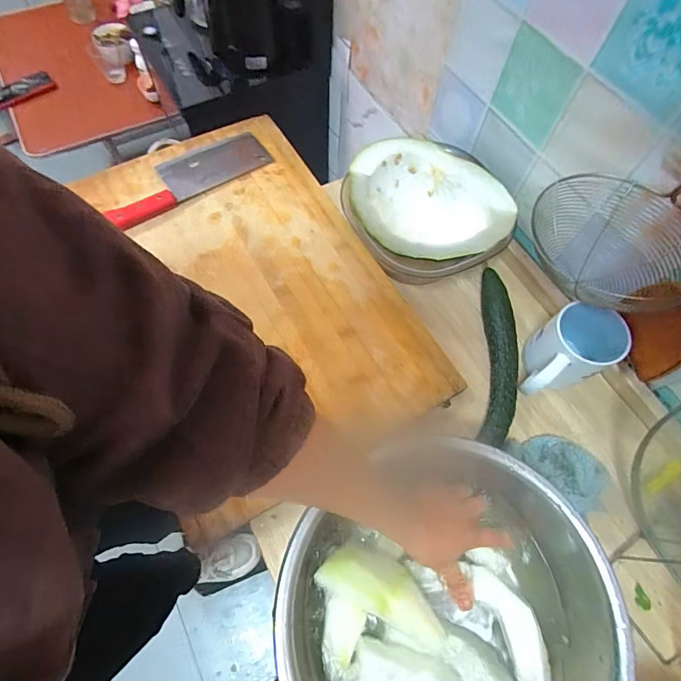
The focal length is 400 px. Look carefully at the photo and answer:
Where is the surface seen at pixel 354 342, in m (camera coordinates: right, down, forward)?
(0.019, 0.002, 0.516)

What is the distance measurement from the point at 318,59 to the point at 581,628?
965mm

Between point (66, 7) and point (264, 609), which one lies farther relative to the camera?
point (66, 7)

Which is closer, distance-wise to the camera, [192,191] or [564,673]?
[564,673]

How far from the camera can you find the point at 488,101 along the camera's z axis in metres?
0.517

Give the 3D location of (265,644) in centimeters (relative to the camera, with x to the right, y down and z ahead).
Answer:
(-18.5, 75.0, 98.3)

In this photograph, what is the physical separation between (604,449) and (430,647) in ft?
1.046

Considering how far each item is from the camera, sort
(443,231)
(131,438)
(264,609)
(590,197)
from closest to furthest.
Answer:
(131,438) → (590,197) → (443,231) → (264,609)

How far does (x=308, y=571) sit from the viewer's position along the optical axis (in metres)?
0.390

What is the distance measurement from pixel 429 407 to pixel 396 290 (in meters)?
0.168

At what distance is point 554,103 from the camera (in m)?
0.447

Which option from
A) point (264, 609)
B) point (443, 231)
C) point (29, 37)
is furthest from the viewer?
point (29, 37)

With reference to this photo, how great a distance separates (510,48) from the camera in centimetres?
47.3

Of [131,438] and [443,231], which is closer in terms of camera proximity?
[131,438]

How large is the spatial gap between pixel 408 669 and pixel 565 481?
24.7cm

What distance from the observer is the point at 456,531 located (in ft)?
1.235

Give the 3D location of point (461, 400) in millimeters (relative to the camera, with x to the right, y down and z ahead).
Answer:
(154, 77, 508)

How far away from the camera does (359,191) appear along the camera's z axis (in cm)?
50.7

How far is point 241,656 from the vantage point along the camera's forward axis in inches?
38.27

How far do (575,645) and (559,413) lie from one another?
0.249 meters

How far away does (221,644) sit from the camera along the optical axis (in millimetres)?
985

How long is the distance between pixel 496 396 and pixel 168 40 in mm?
946

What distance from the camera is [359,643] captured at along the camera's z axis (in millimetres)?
364
